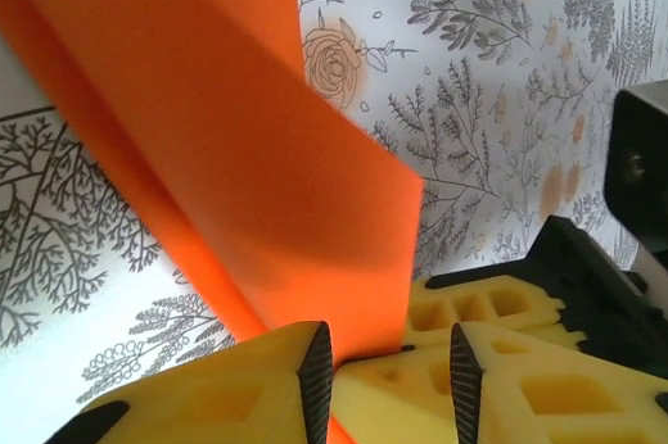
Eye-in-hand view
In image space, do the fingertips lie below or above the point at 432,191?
below
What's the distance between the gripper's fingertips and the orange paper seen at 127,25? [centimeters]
7.7
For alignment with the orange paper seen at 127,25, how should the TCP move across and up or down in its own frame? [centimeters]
4.9 to the left, 5.4 up
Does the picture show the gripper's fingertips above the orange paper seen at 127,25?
no
